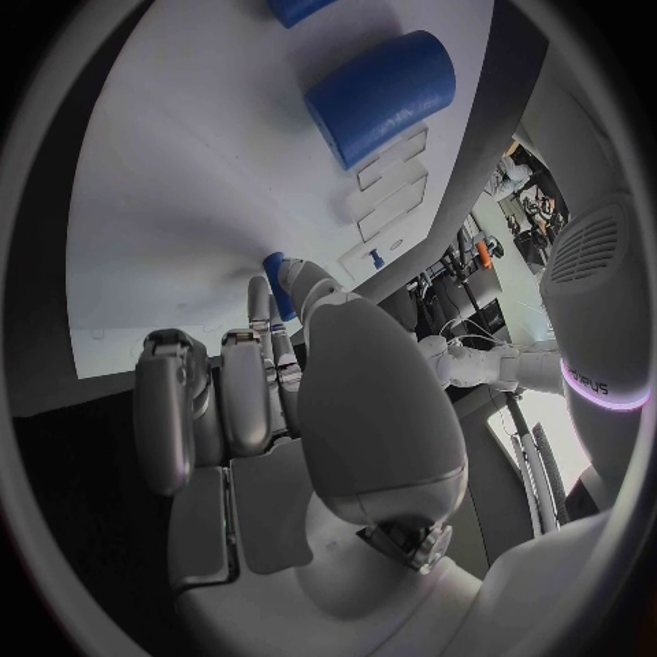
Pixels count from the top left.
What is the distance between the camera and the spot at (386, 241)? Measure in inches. 8.9 in
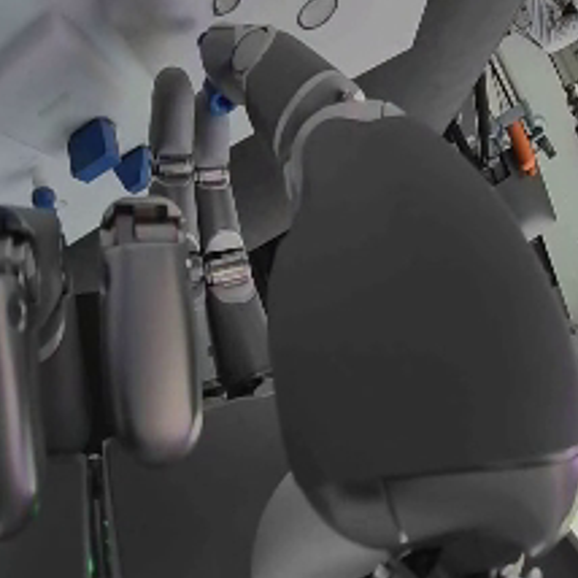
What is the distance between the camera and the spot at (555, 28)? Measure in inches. 71.4 in
